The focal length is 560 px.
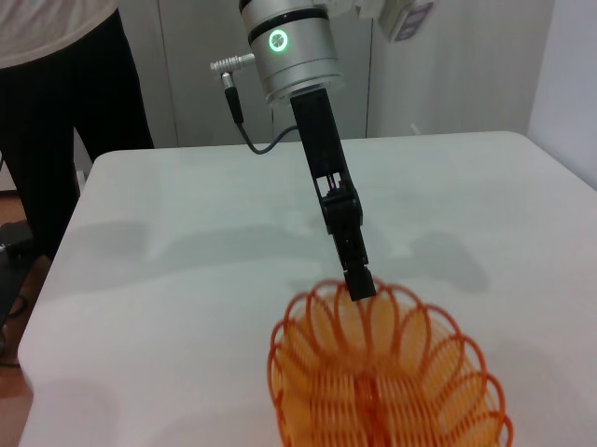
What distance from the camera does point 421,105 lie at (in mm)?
1349

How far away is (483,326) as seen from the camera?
1.575 feet

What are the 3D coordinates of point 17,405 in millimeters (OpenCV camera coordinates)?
(-664, 418, 1317)

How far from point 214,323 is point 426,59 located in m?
0.990

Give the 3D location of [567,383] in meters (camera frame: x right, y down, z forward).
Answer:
(0.197, 0.119, 0.428)

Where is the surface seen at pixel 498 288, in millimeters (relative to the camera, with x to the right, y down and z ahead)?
(179, 59, 526)

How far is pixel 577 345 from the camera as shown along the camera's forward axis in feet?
1.520

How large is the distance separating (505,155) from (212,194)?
407 mm

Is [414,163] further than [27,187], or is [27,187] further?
[27,187]

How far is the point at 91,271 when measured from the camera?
1.744 feet

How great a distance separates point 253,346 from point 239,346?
0.036 feet

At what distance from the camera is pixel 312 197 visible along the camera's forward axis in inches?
26.24

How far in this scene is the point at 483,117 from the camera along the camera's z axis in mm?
1024

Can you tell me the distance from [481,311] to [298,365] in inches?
7.38

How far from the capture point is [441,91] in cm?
121.2

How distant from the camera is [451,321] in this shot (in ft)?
1.577

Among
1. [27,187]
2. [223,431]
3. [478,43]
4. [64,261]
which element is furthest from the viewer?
[27,187]

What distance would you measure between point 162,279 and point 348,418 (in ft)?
0.778

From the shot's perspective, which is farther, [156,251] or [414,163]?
[414,163]

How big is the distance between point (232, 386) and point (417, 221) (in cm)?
30.2

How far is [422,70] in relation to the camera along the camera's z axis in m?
1.314

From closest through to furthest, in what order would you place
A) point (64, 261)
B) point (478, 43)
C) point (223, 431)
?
point (223, 431)
point (64, 261)
point (478, 43)

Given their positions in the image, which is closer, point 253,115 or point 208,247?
point 208,247
